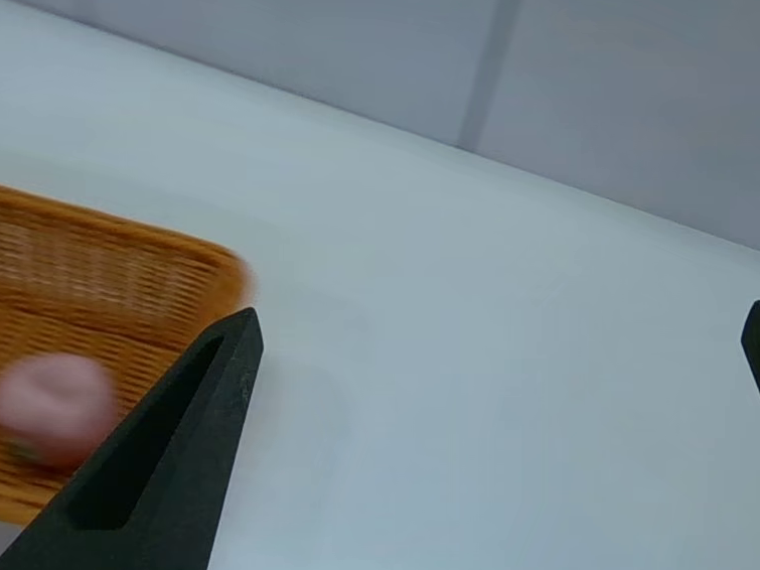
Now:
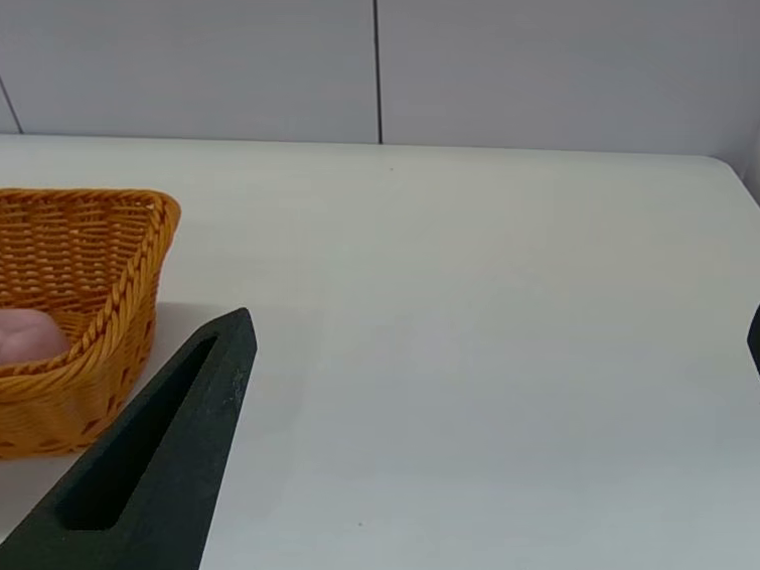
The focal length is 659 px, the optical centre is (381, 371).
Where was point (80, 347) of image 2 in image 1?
hidden
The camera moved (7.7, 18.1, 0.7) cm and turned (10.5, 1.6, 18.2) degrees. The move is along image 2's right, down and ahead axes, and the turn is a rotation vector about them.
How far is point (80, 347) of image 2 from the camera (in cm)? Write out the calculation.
Same point in image 1: hidden, so can't triangulate
Depth by eye: about 35.7 cm
